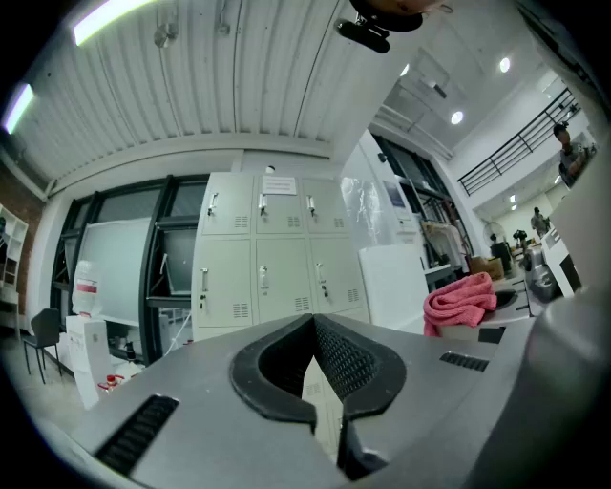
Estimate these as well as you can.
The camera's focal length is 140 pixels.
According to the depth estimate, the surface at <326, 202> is 99.0 centimeters from the camera.
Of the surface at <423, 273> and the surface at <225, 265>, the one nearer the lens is the surface at <225, 265>.
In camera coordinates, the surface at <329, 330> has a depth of 8.3 centimeters.
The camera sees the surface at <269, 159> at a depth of 165.2 centimeters.
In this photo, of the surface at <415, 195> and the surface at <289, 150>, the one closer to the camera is the surface at <289, 150>.
